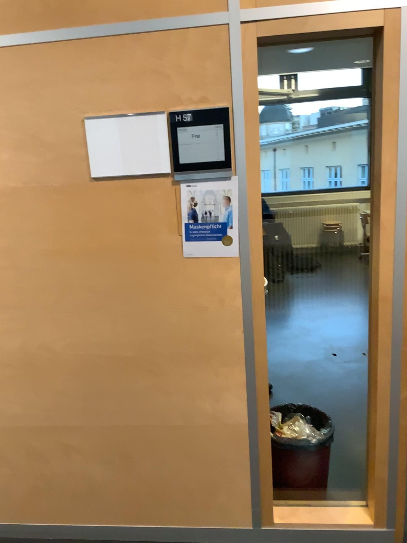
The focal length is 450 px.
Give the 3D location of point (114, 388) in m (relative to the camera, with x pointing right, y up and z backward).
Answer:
(-0.36, -0.50, -1.86)

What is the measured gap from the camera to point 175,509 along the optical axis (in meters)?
1.96

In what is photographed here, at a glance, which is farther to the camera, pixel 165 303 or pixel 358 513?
pixel 358 513

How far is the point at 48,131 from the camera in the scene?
1.65m

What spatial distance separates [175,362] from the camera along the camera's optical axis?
5.94 feet

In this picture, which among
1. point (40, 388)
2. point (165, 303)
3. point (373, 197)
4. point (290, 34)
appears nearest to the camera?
point (290, 34)

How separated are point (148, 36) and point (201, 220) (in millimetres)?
657

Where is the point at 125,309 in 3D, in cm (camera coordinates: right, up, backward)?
(-31, -17, -178)

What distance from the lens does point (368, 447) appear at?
183 centimetres

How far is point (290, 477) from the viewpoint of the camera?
209 centimetres

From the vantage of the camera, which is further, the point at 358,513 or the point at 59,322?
the point at 358,513

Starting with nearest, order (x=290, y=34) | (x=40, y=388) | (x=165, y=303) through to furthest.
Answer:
(x=290, y=34) → (x=165, y=303) → (x=40, y=388)

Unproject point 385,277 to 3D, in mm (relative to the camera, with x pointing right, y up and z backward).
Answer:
(661, -45, -1630)

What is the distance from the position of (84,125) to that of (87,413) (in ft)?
3.80

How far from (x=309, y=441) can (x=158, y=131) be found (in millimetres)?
1521

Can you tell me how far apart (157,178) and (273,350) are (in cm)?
263

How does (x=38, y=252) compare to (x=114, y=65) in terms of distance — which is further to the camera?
(x=38, y=252)

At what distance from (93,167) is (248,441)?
49.1 inches

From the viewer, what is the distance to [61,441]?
1.93m

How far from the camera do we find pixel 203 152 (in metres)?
1.60

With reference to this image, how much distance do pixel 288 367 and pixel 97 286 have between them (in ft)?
7.31

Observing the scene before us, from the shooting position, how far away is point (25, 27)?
158 centimetres

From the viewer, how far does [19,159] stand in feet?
5.52
